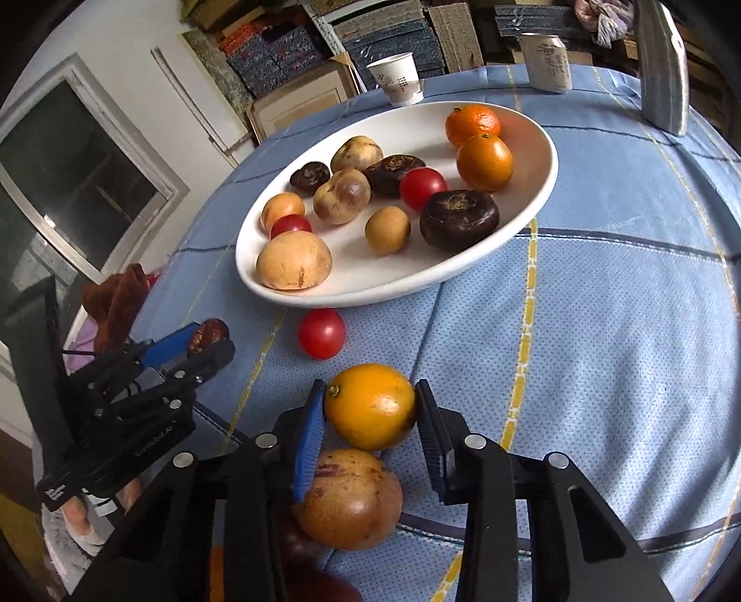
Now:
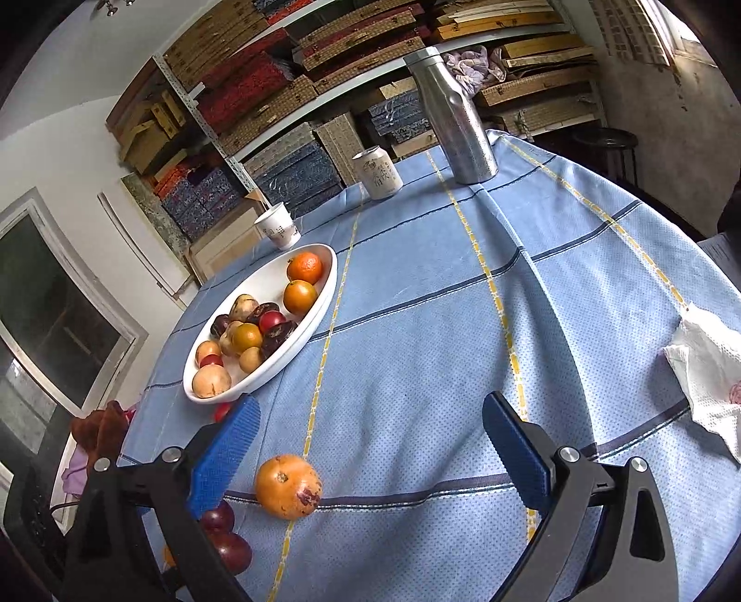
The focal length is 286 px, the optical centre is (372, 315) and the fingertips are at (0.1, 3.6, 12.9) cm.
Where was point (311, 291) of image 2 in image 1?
[508, 158]
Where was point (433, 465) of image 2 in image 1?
[677, 502]
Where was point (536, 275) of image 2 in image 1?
out of view
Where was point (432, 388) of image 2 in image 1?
[692, 391]
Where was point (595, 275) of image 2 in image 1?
out of view
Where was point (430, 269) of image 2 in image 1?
[659, 207]
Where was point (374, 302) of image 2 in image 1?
[597, 216]
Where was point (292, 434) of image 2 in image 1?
[474, 404]
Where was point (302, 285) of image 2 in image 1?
[498, 144]
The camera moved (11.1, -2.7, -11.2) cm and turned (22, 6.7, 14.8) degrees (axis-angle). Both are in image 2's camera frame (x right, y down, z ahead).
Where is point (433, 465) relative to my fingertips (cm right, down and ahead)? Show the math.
Match in image 1: (677, 502)
Lens distortion: too large to triangulate
Depth by eye: about 14.4 cm
Right of the camera: about 3.5 cm
Down from the camera: about 8.5 cm
From the fingertips = (right, down, depth) - fingertips = (3.5, 8.5, 14.4) - (0.1, 3.6, 12.9) = (3.4, 4.9, 1.5) cm
Between the fingers? no
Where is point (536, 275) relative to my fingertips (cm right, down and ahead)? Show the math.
Match in image 1: out of view, so can't triangulate
Depth by eye: about 18.1 cm
Right of the camera: about 11.9 cm
Down from the camera: about -2.9 cm
From the fingertips = (right, down, depth) - fingertips = (11.9, -2.9, 18.1) - (0.1, 3.6, 12.9) = (11.8, -6.5, 5.2) cm
Between the fingers? no
